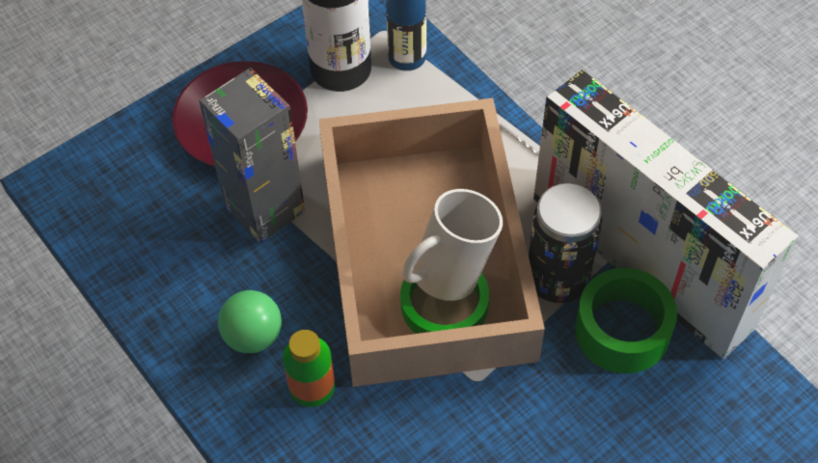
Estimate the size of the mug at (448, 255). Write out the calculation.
Actual span ~ 11.8 cm
Edge pixels: (429, 294), (479, 194)
Span in the image = sqrt((479 - 429)**2 + (294 - 194)**2) = 112 px
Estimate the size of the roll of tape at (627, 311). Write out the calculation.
Actual span ~ 11.1 cm
Edge pixels: (608, 370), (641, 271)
Span in the image = sqrt((641 - 608)**2 + (370 - 271)**2) = 104 px
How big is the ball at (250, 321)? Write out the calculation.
Actual span ~ 6.5 cm
Edge pixels: (218, 321), (281, 321)
Span in the image = 281 - 218 = 63 px
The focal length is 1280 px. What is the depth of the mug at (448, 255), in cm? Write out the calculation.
Depth = focal length * actual span / span in the image = 1280 * 11.8 / 112 = 134.9 cm
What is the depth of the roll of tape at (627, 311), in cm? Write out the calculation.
Depth = focal length * actual span / span in the image = 1280 * 11.1 / 104 = 136.6 cm
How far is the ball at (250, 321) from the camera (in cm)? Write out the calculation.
Depth = focal length * actual span / span in the image = 1280 * 6.5 / 63 = 132.1 cm
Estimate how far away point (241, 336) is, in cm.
132.4
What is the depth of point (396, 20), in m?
1.50
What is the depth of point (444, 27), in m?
2.64
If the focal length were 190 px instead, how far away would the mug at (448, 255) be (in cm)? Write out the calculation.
Depth = focal length * actual span / span in the image = 190 * 11.8 / 112 = 20.0 cm
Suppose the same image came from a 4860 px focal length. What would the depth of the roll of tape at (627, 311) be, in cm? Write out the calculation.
Depth = focal length * actual span / span in the image = 4860 * 11.1 / 104 = 518.7 cm
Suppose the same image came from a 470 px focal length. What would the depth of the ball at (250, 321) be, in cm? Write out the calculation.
Depth = focal length * actual span / span in the image = 470 * 6.5 / 63 = 48.5 cm
